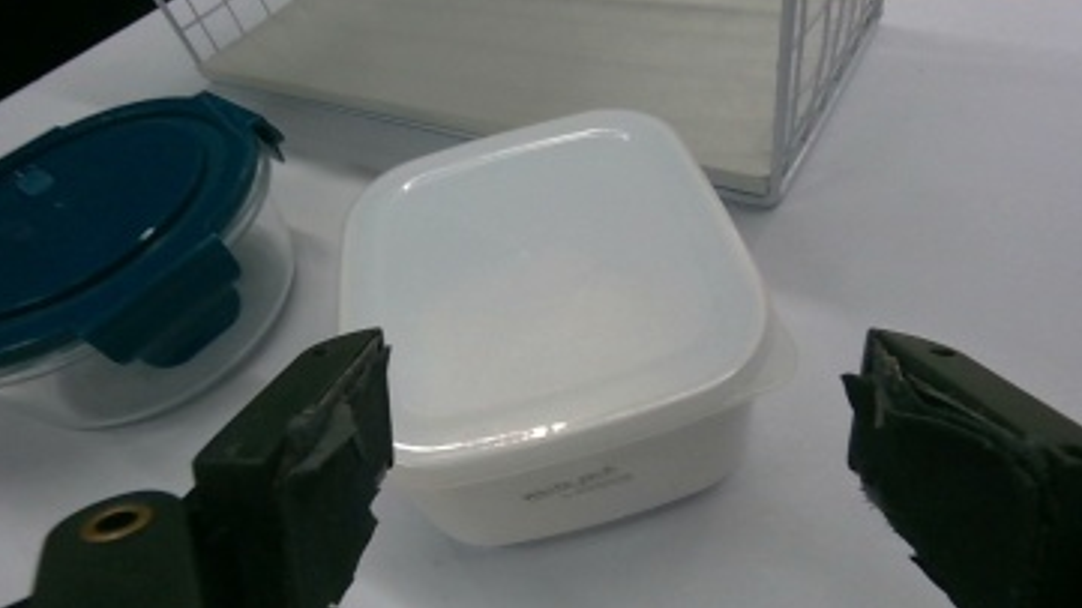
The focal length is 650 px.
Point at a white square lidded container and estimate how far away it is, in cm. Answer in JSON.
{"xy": [561, 289], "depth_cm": 17.6}
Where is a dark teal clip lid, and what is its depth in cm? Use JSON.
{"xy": [73, 223], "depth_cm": 23.8}
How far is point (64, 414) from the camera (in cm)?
25.4
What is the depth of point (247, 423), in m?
0.071
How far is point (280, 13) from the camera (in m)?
0.463
